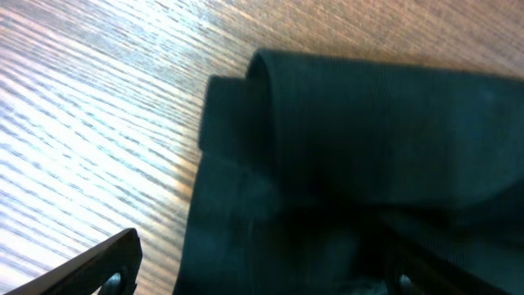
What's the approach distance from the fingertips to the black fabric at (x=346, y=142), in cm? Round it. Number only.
2

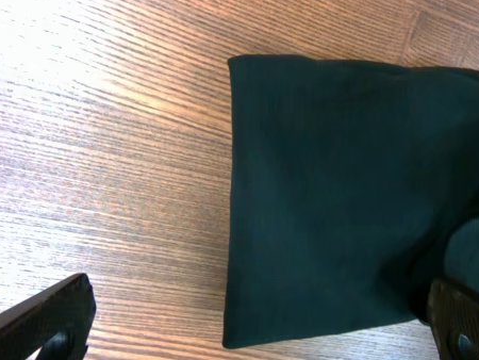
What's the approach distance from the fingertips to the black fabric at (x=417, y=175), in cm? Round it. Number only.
12

